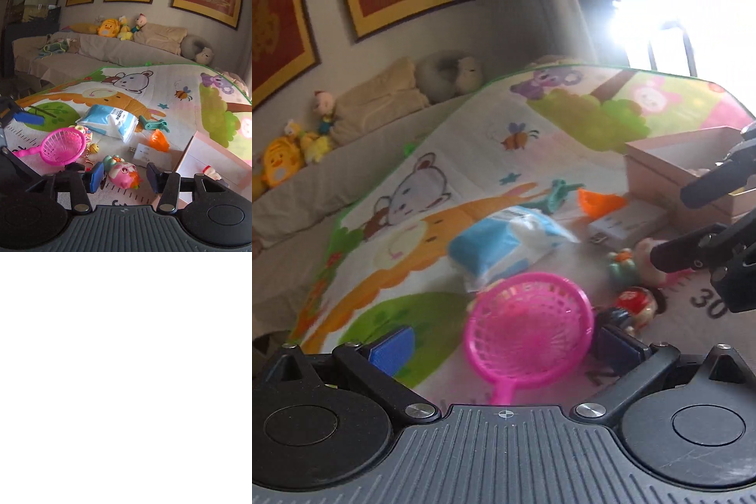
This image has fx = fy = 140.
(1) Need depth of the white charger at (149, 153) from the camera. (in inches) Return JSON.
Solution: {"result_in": 11.0}
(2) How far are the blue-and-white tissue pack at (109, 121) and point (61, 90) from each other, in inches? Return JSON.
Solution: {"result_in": 16.3}
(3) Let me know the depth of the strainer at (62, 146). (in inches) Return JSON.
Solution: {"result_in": 9.1}
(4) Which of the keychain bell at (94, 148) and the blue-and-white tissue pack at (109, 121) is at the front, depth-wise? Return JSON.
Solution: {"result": "keychain bell"}
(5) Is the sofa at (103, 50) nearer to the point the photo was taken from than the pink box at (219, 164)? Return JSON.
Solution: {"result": false}
